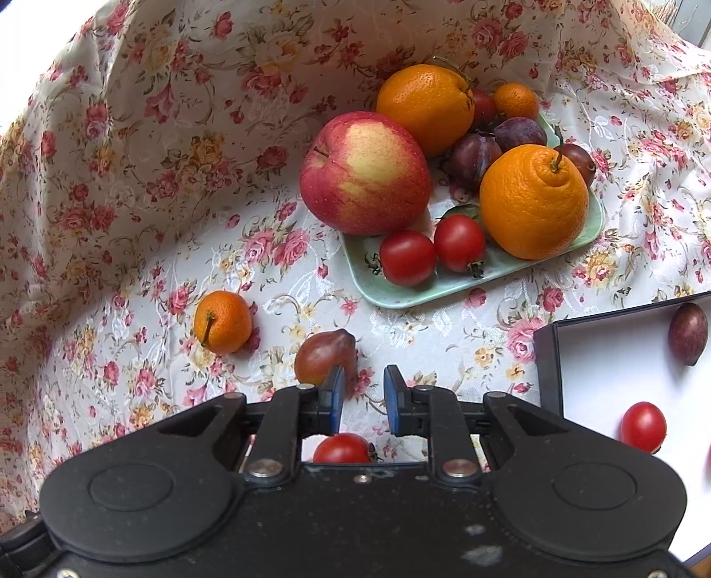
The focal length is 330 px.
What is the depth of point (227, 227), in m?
0.251
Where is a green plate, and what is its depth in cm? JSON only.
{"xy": [361, 249], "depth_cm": 22.0}
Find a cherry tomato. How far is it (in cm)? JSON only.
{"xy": [408, 255], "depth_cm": 18.7}
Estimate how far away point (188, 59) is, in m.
0.147
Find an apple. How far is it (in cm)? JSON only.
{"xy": [364, 181], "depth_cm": 15.9}
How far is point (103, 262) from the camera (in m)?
0.259
